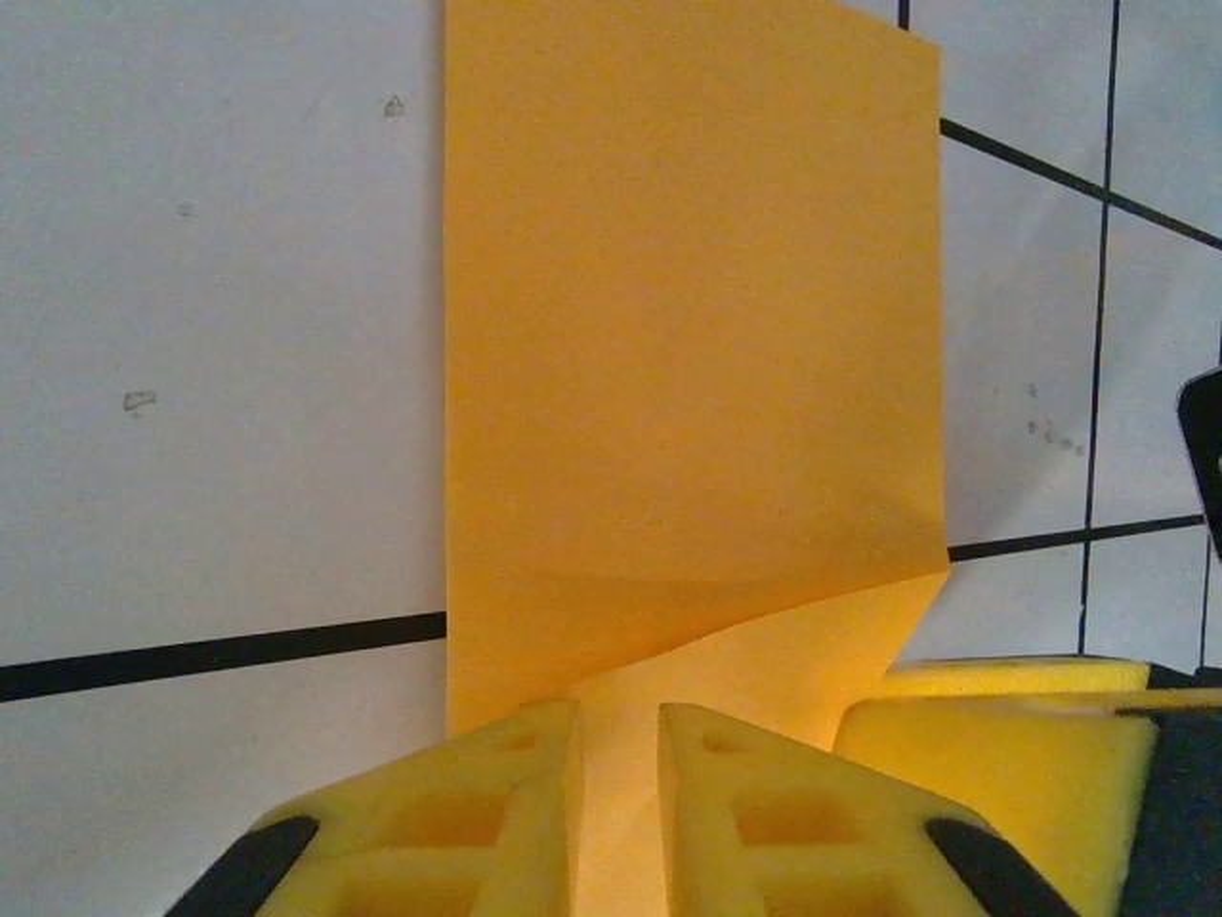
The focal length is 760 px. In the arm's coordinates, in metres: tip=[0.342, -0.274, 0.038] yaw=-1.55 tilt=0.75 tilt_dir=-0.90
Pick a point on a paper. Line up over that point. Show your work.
Paper: pixel (694, 335)
Where the gripper would land: (517, 683)
Error right in the image ≈ 0.034 m
Error up in the image ≈ 0.055 m
Image right, in the arm's axes = (cos(yaw), sin(yaw)) = (cos(-1.55), sin(-1.55)) = (0.021, -1.000)
Image up, in the arm's axes = (-sin(yaw), cos(yaw)) = (1.000, 0.021)
Move = error right × image right + error up × image up = 0.034 × (0.021, -1.000) + 0.055 × (1.000, 0.021) = (0.056, -0.033) m
Target = tip + move = (0.342, -0.274) + (0.056, -0.033) = (0.398, -0.307) m
Distance to move = √(0.056² + (-0.033)²) = 0.065 m
Lined up already (within 0.02 m)? 0.065 ≥ 0.02, so no
